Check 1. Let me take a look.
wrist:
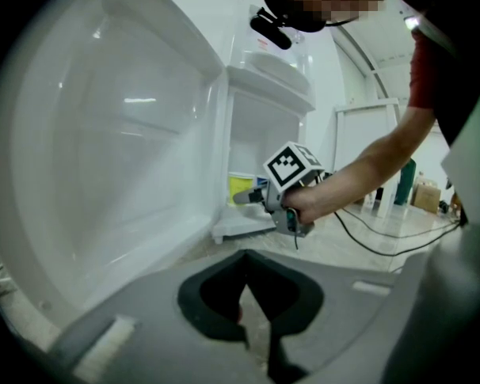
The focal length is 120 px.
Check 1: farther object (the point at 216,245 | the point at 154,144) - the point at 216,245
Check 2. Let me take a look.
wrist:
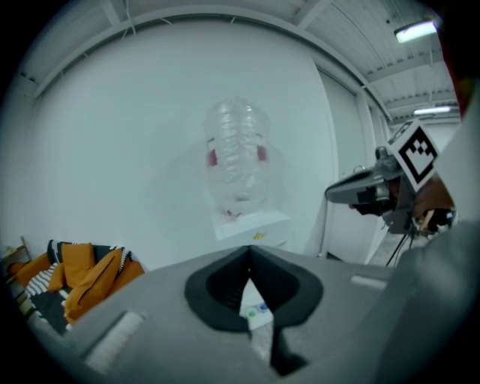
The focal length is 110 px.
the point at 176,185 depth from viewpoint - 56 cm
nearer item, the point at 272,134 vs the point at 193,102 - the point at 193,102
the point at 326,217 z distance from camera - 95 cm
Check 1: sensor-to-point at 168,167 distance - 16 cm
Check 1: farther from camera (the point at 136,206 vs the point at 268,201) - the point at 268,201
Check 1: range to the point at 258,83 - 24 cm
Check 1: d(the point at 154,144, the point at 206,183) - 11 cm
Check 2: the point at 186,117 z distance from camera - 53 cm
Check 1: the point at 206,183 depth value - 23 cm
